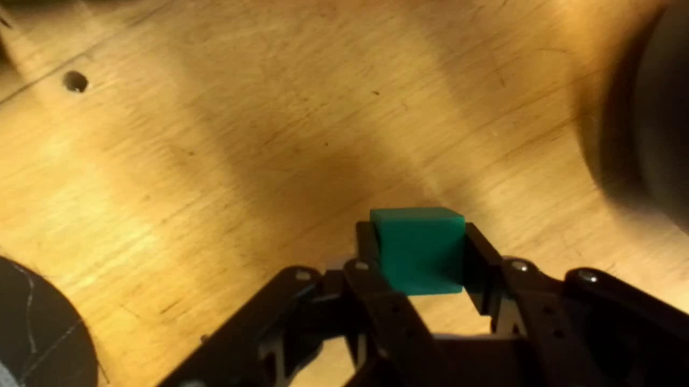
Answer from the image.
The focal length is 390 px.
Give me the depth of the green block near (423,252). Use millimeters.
Approx. 153 mm
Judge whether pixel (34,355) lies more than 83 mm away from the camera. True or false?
True
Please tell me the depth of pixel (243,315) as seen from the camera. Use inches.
Approx. 4.0 in
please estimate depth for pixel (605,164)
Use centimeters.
Approx. 21.5 cm
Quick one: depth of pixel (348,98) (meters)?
Approx. 0.188 m
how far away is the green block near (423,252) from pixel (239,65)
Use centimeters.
Approx. 11.5 cm
